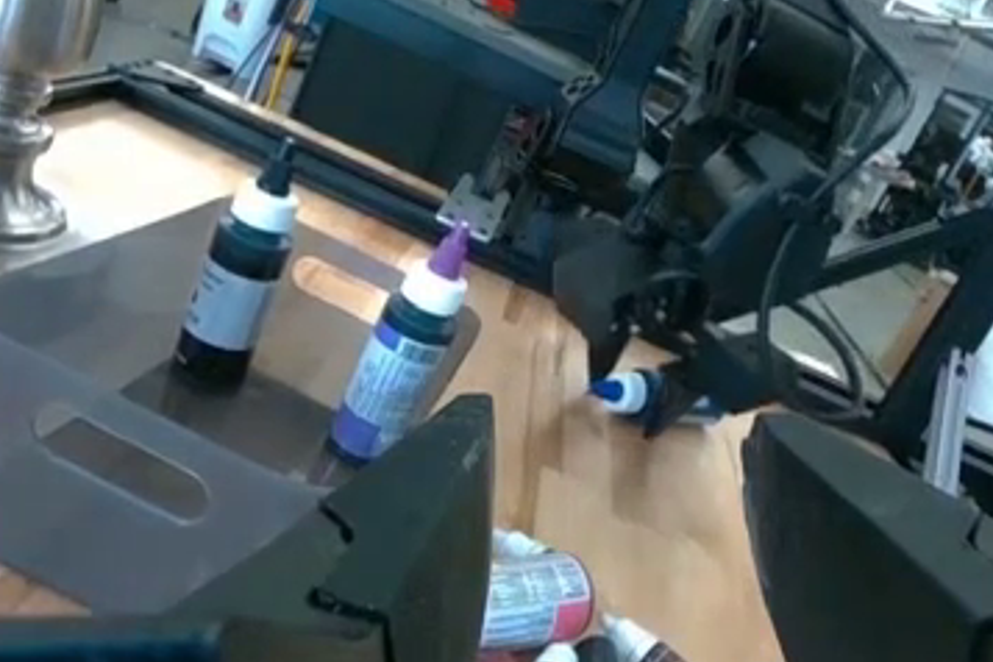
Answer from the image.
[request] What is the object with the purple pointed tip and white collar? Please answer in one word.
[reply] Bottle
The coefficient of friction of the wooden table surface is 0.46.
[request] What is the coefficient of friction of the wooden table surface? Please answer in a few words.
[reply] It is 0.46.
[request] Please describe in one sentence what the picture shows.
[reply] The picture shows a wooden work surface viewed between two dark gripper jaws, with several small bottles, some standing on a translucent grey sheet and others lying down, and a black robotic arm near one of them.
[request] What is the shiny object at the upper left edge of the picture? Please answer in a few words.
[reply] A silver metal object with a rounded base
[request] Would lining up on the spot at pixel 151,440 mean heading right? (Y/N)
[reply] N
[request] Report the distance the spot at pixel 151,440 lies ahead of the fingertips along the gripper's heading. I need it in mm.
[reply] 140
